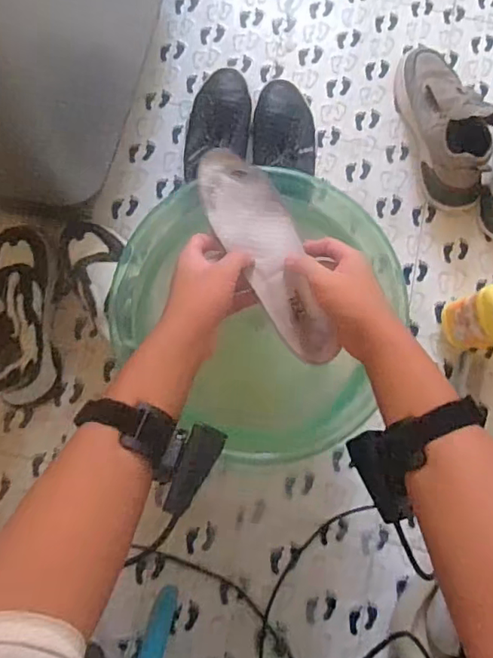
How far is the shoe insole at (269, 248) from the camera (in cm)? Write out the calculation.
Endpoints: (211, 149), (328, 362)
Actual size ≈ 25.3 cm
Size in pixels = √((328 − 211)² + (362 − 149)²) = 243 px
Focal length ≈ 530 px
Distance = focal length × actual size ÷ size in pixels = 530 × 25.3 ÷ 243 = 55.2 cm
